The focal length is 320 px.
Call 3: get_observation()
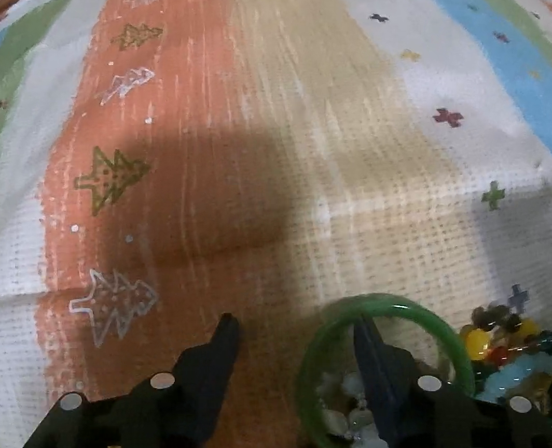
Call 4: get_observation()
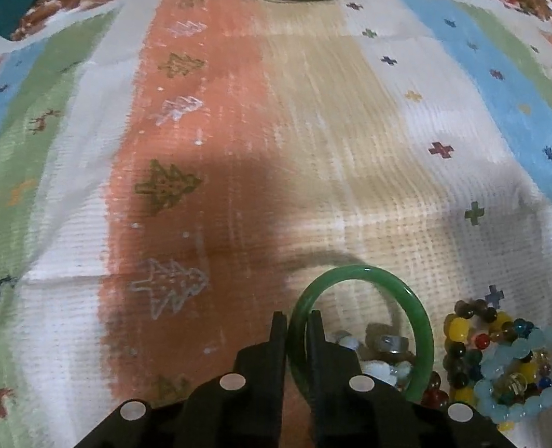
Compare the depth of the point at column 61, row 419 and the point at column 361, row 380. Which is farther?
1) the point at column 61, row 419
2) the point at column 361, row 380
1) the point at column 61, row 419
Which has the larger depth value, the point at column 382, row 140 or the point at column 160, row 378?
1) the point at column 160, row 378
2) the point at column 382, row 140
2) the point at column 382, row 140
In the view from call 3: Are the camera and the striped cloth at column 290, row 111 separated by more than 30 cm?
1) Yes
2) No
2) No
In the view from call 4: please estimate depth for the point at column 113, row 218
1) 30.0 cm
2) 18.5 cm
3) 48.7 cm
2) 18.5 cm
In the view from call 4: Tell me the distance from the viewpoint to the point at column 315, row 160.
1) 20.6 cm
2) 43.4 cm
1) 20.6 cm
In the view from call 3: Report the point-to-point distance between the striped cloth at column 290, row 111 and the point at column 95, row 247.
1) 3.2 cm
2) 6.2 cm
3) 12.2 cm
3) 12.2 cm
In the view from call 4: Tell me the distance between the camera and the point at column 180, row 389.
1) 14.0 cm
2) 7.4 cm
1) 14.0 cm
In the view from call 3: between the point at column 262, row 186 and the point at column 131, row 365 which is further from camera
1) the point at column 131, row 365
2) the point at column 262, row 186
2) the point at column 262, row 186
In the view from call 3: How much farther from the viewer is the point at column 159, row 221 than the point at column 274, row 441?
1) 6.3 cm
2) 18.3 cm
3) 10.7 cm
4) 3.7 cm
4) 3.7 cm
